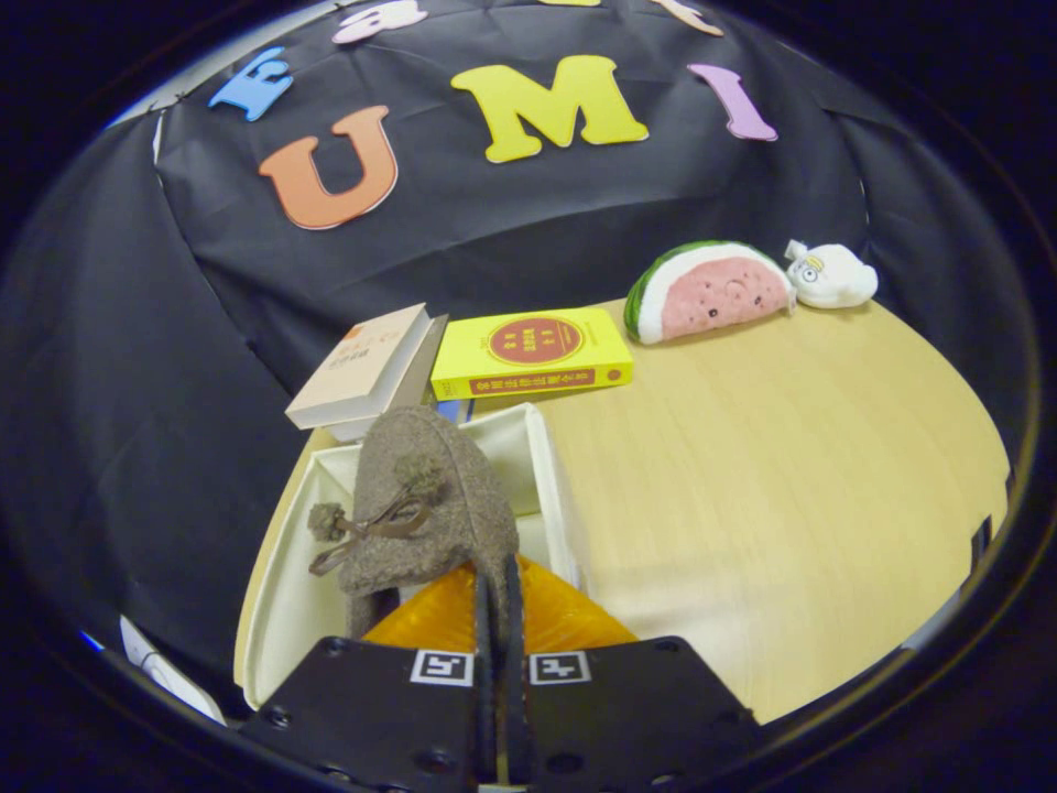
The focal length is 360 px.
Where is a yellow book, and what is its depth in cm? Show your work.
Position in the image: (532, 354)
Edge pixels: (435, 361), (626, 344)
Apparent span = sqrt((626 - 435)^2 + (361 - 344)^2) = 192 px
Real span ≈ 26.2 cm
Distance = focal length * real span / apparent span = 360 * 26.2 / 192 = 49.1 cm
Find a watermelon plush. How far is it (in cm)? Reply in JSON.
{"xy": [708, 292], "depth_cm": 43.0}
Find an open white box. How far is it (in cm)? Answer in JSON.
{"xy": [292, 596], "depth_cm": 17.4}
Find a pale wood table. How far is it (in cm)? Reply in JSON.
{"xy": [767, 496], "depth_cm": 25.3}
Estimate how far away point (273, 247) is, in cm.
62.0
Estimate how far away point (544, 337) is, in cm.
49.5
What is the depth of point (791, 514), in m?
0.225
